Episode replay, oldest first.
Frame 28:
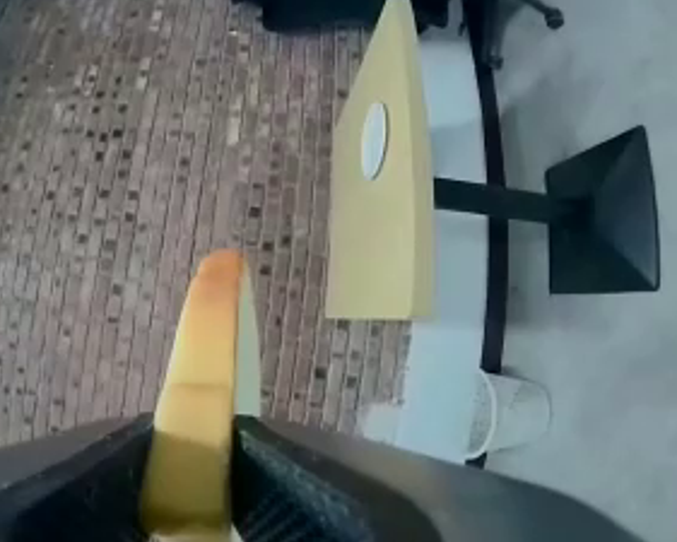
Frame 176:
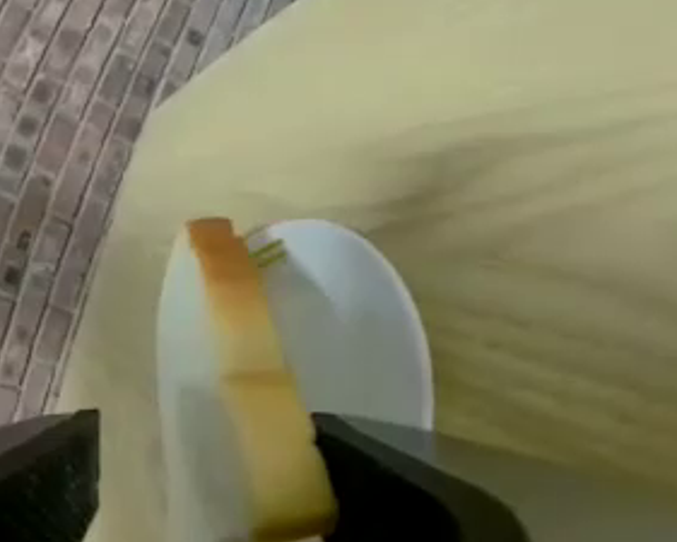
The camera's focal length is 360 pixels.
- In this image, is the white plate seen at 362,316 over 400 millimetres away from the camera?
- No
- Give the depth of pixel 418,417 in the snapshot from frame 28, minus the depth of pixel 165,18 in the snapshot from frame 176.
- 786 millimetres
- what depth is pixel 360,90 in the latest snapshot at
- Roughly 194 millimetres
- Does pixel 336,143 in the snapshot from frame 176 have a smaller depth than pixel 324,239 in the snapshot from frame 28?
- Yes
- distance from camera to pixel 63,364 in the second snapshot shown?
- Roughly 609 millimetres
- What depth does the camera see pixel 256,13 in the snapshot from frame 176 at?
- Roughly 812 millimetres
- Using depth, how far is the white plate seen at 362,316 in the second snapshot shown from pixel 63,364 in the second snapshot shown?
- Roughly 758 millimetres
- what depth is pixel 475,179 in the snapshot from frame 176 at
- Roughly 142 millimetres
